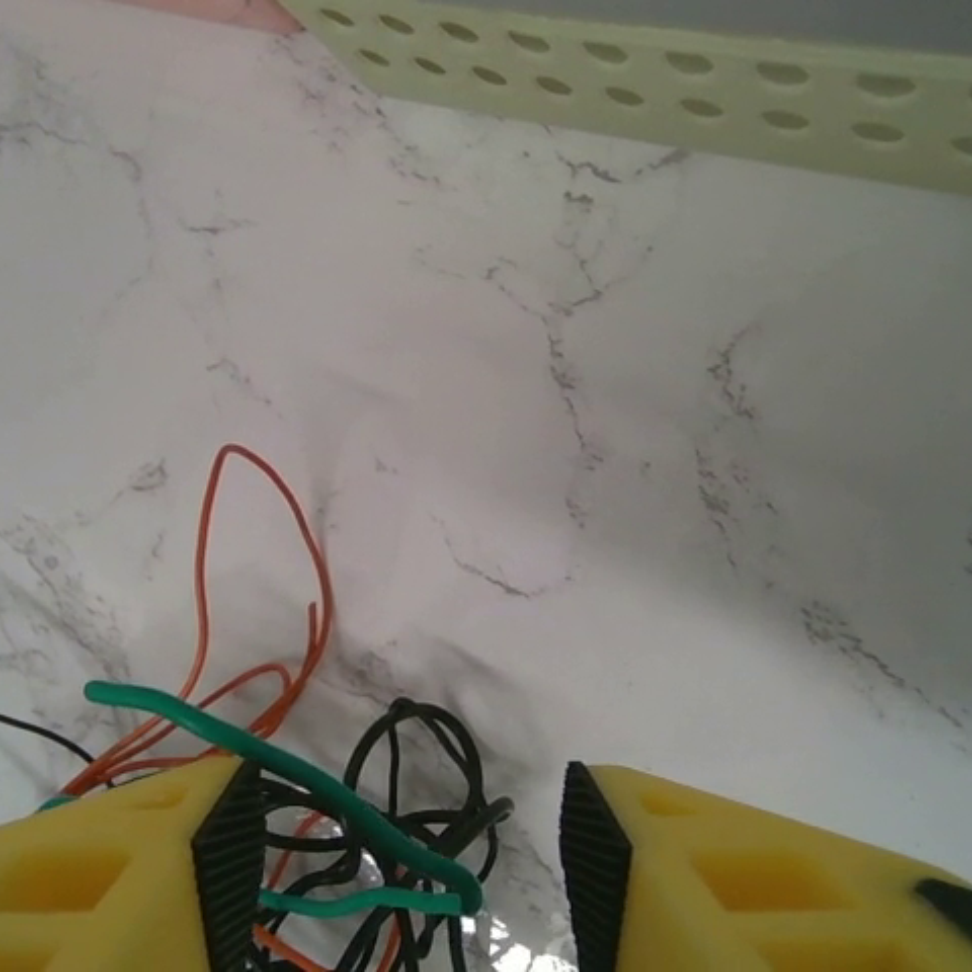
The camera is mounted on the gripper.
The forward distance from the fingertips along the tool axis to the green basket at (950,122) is 6.2 cm.
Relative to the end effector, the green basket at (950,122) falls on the right.
